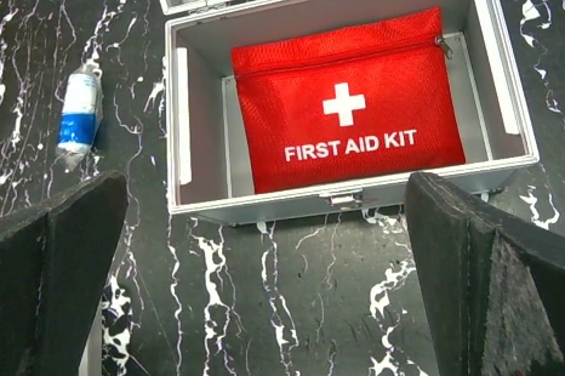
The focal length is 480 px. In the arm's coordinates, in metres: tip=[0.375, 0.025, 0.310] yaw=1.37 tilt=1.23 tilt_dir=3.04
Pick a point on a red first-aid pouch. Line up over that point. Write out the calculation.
Red first-aid pouch: pixel (344, 103)
Spot straight below the gripper: (363, 250)
Gap right in the picture: about -0.004 m
Gap up in the picture: about 0.119 m
Picture right, in the arm's axes = (cos(yaw), sin(yaw)) = (cos(1.37), sin(1.37)) = (0.199, 0.980)
Picture up, in the arm's axes = (-sin(yaw), cos(yaw)) = (-0.980, 0.199)
Move = gap right * picture right + gap up * picture up = -0.004 * (0.199, 0.980) + 0.119 * (-0.980, 0.199) = (-0.117, 0.020) m
Goal = tip + move = (0.375, 0.025) + (-0.117, 0.020) = (0.258, 0.045) m
Length of the move = sqrt((-0.117)^2 + 0.020^2) = 0.119 m
Already lined up (within 0.02 m)? 0.119 >= 0.02, so no
